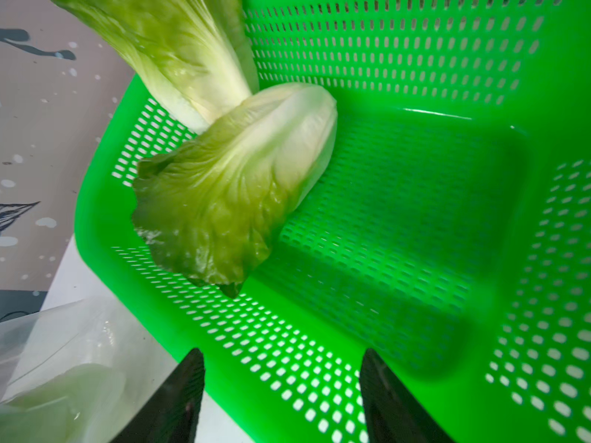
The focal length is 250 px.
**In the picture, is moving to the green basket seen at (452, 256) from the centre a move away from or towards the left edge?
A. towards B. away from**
B.

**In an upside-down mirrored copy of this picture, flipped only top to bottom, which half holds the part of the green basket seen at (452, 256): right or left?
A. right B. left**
A.

